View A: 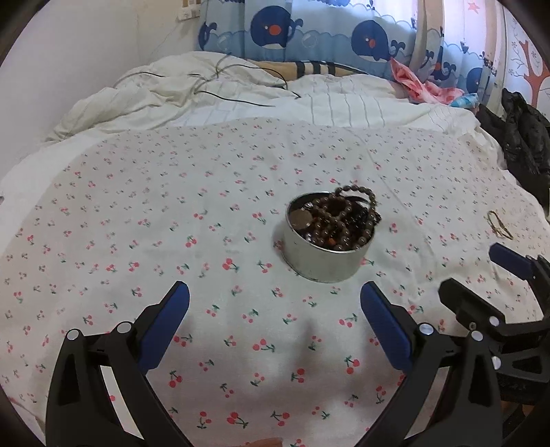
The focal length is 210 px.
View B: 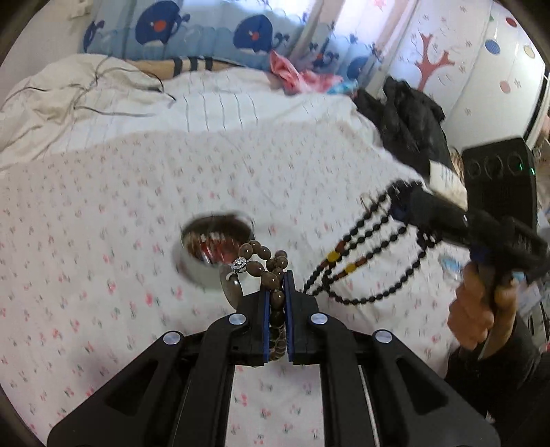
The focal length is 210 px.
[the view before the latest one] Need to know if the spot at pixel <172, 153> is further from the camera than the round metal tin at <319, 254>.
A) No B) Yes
B
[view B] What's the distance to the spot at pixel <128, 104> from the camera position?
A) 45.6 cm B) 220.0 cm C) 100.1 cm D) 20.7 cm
A
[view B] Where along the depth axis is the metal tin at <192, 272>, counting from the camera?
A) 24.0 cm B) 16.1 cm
A
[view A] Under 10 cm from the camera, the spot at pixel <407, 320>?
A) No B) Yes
B
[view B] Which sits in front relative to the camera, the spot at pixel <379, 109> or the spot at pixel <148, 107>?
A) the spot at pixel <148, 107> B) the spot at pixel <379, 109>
A
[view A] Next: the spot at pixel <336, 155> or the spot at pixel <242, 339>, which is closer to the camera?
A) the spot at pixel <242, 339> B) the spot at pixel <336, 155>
A
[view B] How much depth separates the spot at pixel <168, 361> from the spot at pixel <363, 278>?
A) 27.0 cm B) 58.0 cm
A
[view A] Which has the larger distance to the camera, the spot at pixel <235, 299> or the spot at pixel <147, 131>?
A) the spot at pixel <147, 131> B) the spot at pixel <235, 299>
A
